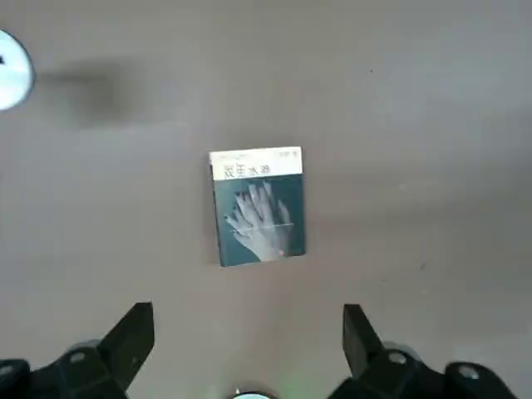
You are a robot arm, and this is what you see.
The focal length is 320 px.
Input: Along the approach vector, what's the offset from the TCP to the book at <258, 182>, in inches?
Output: Around 17 in.
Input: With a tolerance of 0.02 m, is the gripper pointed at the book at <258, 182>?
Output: No.
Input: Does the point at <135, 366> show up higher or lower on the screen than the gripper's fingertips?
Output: Lower.
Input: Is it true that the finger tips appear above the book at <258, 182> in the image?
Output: No.
